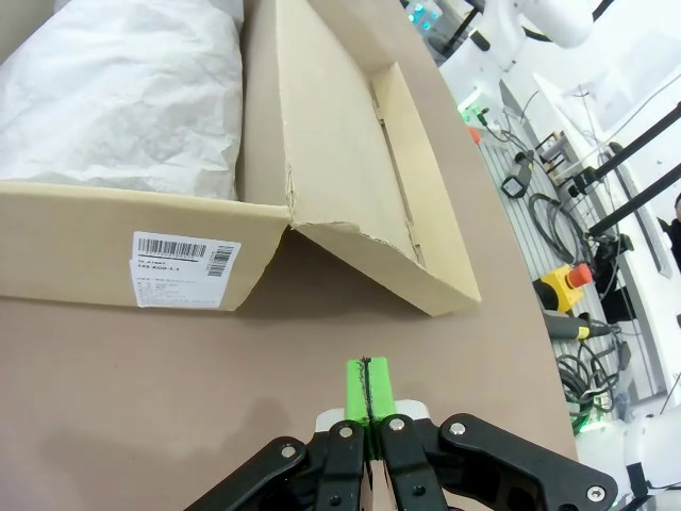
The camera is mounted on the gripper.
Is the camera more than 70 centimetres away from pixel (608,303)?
yes
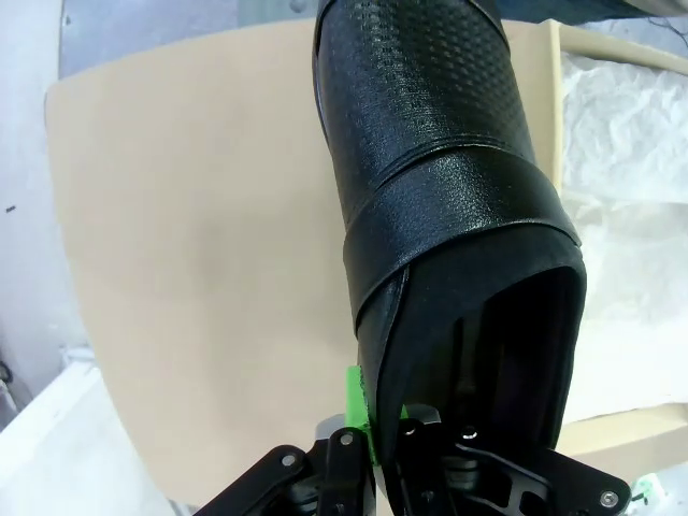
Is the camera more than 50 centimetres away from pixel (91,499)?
yes
